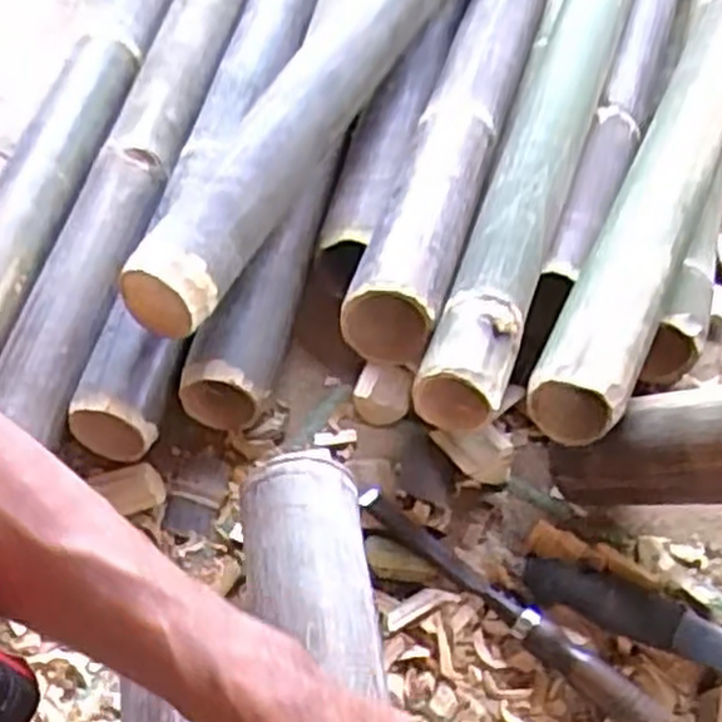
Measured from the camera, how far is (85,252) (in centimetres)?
64.3

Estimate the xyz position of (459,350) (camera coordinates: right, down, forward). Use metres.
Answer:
(0.057, -0.002, 0.547)

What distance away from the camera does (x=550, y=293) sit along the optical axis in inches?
25.59

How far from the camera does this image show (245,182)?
609 millimetres

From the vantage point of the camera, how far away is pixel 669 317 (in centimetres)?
64.9

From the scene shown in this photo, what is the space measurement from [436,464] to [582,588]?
13.3cm

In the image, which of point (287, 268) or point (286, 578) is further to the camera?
point (287, 268)

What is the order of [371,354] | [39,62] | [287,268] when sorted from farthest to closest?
[39,62]
[287,268]
[371,354]

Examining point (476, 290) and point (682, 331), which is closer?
point (476, 290)

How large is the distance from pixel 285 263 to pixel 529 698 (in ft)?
1.161

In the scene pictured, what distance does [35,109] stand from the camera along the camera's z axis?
77.9 cm

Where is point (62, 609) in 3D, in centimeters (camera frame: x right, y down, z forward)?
(-11.9, 9.8, 32.8)

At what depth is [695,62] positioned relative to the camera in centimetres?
77.5

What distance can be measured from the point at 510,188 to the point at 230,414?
242mm

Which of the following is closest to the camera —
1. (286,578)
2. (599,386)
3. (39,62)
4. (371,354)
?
(286,578)

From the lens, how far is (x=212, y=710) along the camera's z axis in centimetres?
32.8

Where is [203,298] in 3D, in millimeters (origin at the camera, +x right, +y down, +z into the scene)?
(-101, -35, 575)

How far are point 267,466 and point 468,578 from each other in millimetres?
152

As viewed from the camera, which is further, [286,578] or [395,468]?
[395,468]

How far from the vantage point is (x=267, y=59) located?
31.27 inches

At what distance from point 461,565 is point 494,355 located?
13.5 centimetres

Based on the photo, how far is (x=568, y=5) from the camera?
82.5cm

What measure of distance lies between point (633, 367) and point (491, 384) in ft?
0.297
